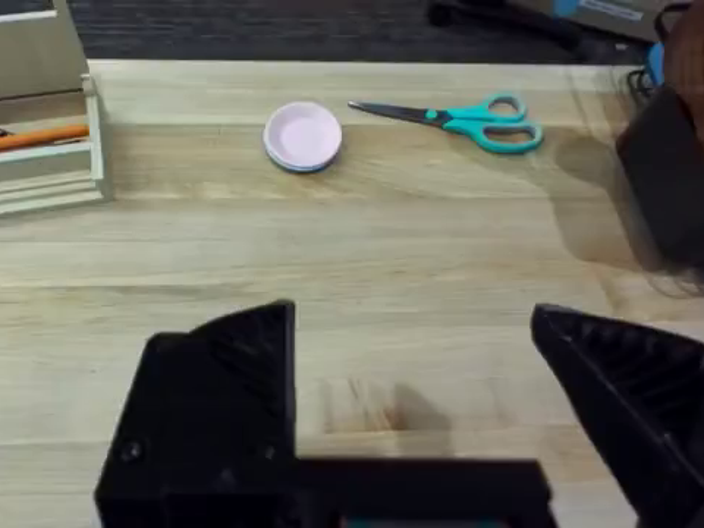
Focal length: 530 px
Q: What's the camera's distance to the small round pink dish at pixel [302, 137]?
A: 56.6 cm
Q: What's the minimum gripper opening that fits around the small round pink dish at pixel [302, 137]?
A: 8.1 cm
